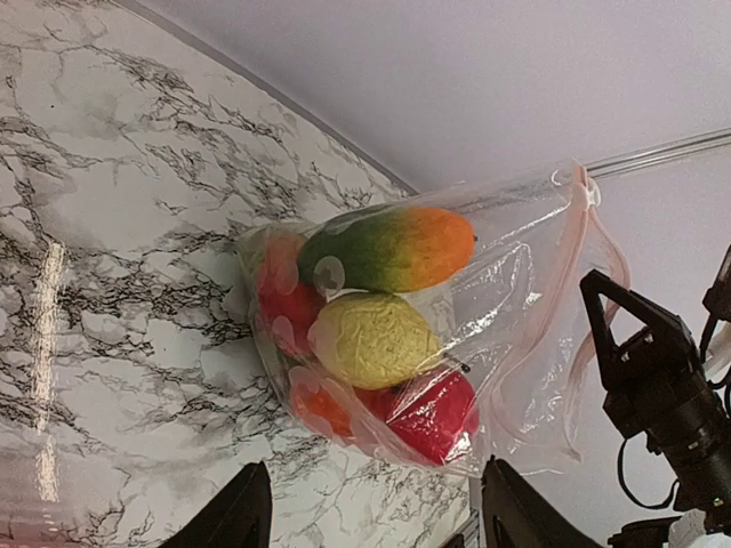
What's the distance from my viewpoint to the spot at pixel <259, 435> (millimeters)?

352 mm

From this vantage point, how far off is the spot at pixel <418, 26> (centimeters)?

42 cm

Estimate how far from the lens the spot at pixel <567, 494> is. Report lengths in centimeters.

67 cm

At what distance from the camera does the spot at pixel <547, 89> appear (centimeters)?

53 cm

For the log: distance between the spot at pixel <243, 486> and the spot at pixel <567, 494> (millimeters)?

845 mm

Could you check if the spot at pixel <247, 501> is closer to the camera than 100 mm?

Yes

